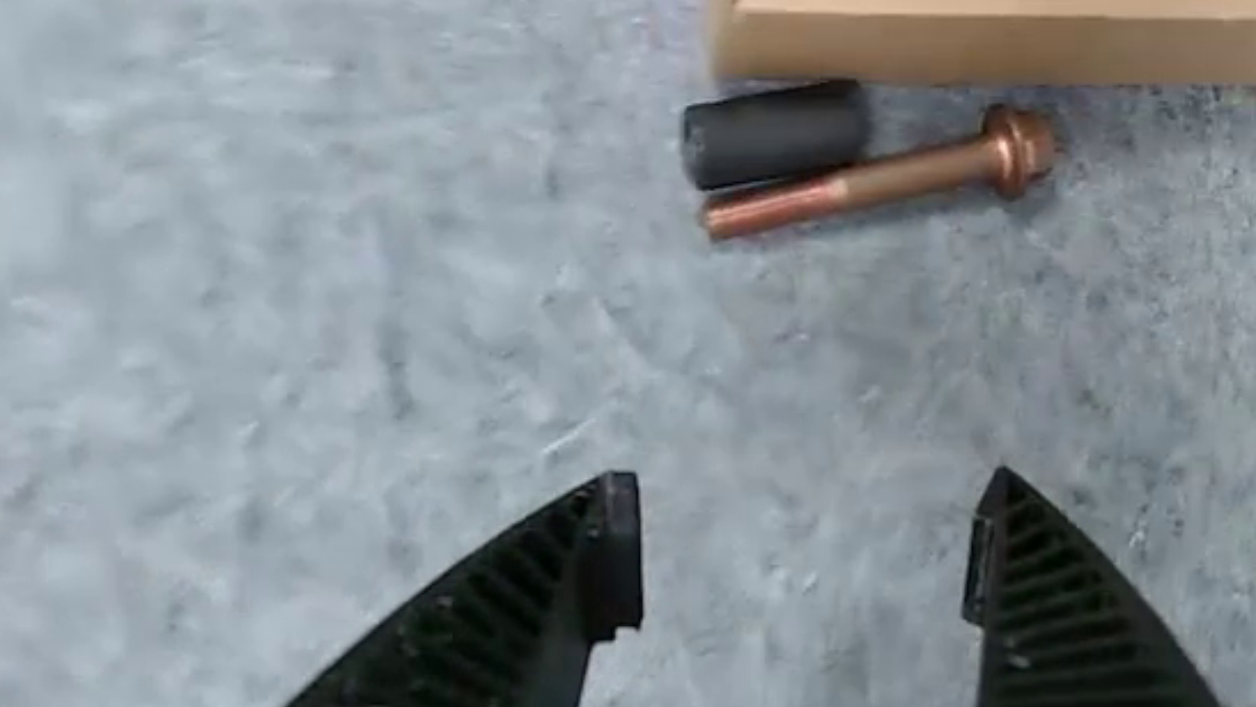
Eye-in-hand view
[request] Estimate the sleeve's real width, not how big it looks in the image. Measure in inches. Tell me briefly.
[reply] Probably around 0.8 in.
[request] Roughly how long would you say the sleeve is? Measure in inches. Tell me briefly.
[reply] That's around 1.6 in.
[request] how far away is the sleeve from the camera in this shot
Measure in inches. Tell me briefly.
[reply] 8.6 in from the camera.
